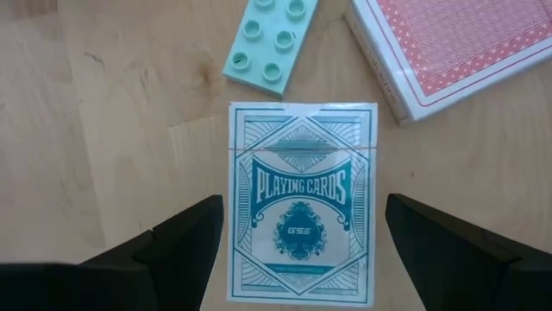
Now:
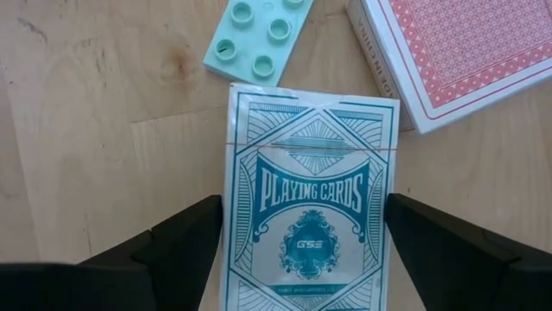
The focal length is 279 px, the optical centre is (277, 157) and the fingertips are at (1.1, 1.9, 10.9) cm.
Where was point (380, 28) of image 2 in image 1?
[372, 30]
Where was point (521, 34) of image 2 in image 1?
[510, 22]
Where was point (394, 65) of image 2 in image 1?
[387, 60]
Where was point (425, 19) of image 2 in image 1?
[414, 17]
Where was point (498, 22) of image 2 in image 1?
[487, 13]
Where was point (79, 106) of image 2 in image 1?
[129, 116]
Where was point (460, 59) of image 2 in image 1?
[449, 49]
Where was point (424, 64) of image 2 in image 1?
[415, 57]
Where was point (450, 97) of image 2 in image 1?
[442, 85]
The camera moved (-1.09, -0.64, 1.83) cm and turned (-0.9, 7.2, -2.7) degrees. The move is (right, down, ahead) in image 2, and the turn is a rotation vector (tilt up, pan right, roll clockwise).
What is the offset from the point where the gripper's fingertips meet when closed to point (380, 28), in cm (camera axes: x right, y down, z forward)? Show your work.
Same point in image 1: (372, 30)
Lens distortion: small
With the camera's turn undone = (372, 30) rotated by (0.9, -7.2, 2.7) degrees = (341, 33)
Disparity in x = 341 - 380 = -39 px
Pixels from centre = 341 - 277 = 64 px
Depth = (focal length * move right - pixels from centre * move ahead) / disparity = (279 * (-1.09) - 64 * 1.83) / (-39) = (-304.11 - 117.12) / (-39) = -421.23 / (-39) = 10.8 cm
Right of the camera = (x - centre x) * depth / focal length = (380 - 277) * 10.8 / 279 = 4.0 cm
Down from the camera = (y - centre y) * depth / focal length = (28 - 157) * 10.8 / 279 = -5.0 cm
From the fingertips = (right, down, depth) - fingertips = (4.0, -5.0, 10.8) - (1.1, 1.9, 10.9) = (2.9, -6.9, -0.1) cm
If I closed now, would that point be between the fingertips? no
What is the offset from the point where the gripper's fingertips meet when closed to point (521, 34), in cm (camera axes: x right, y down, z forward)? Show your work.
Same point in image 1: (510, 22)
Lens distortion: small
With the camera's turn undone = (510, 22) rotated by (0.9, -7.2, 2.7) degrees = (463, 38)
Disparity in x = 463 - 521 = -58 px
Pixels from centre = 463 - 277 = 186 px
Depth = (focal length * move right - pixels from centre * move ahead) / disparity = (279 * (-1.09) - 186 * 1.83) / (-58) = (-304.11 - 340.38) / (-58) = -644.49 / (-58) = 11.1 cm
Right of the camera = (x - centre x) * depth / focal length = (521 - 277) * 11.1 / 279 = 9.7 cm
Down from the camera = (y - centre y) * depth / focal length = (34 - 157) * 11.1 / 279 = -4.9 cm
From the fingertips = (right, down, depth) - fingertips = (9.7, -4.9, 11.1) - (1.1, 1.9, 10.9) = (8.6, -6.8, 0.2) cm
If I closed now, would that point be between the fingertips? no
